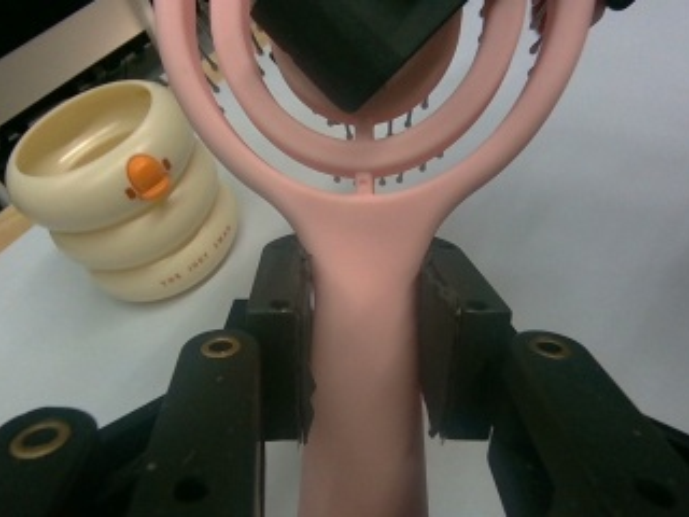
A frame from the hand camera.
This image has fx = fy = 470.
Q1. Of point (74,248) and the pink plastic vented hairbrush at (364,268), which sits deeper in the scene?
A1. point (74,248)

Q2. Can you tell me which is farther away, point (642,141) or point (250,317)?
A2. point (642,141)

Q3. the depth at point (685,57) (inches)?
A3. 12.6 inches

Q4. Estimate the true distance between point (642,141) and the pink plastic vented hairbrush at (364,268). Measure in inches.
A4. 10.3 inches

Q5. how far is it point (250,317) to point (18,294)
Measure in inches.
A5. 12.7 inches

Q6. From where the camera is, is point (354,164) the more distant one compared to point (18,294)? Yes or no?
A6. no

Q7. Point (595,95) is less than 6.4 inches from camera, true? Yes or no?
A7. no

